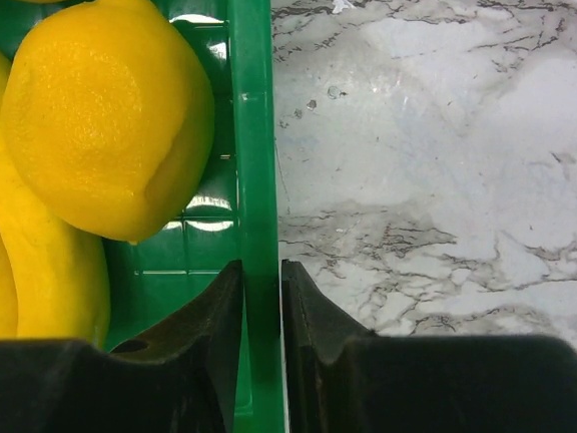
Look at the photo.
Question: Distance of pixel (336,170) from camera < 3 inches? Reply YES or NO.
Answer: NO.

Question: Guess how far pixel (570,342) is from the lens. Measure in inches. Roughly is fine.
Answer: 9 inches.

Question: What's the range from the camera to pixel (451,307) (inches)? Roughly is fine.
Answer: 9 inches.

